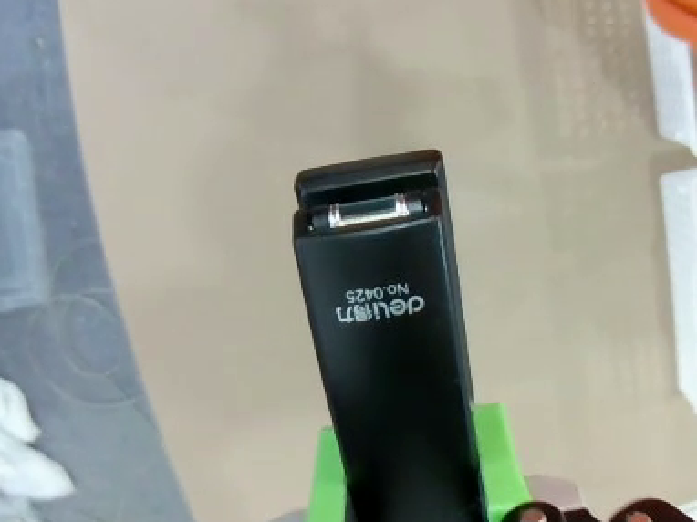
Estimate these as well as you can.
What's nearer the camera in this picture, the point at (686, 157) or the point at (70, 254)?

The point at (686, 157).

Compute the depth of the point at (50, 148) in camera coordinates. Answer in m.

Roughly 1.345 metres from the viewpoint.

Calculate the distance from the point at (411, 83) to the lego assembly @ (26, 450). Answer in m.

This photo doesn't show any lego assembly.

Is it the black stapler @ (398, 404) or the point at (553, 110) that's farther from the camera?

The point at (553, 110), it's more distant.

